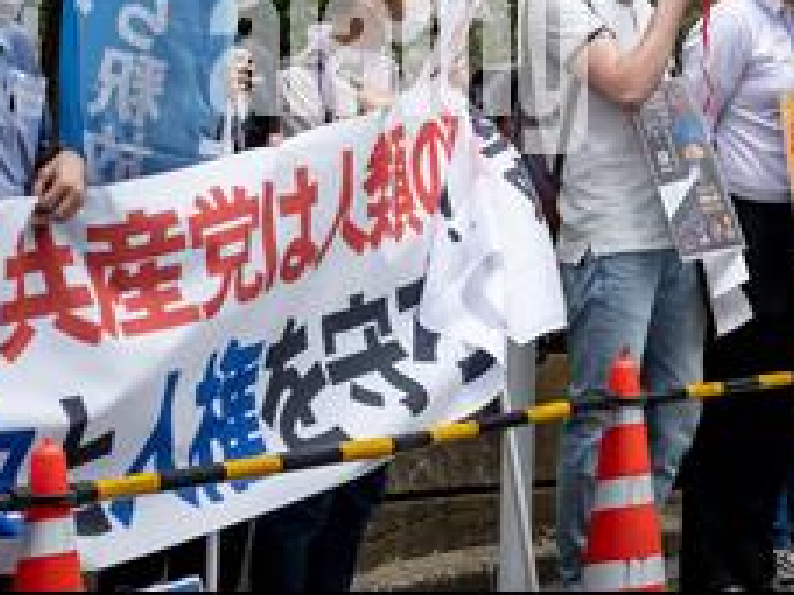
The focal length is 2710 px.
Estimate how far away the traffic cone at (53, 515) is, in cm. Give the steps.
Opposite edges: (48, 438), (48, 592)
Real size ≈ 29.7 cm
Apparent size = 592 − 438 = 154 px
Depth = focal length × real size / apparent size = 2710 × 29.7 / 154 = 522.6 cm
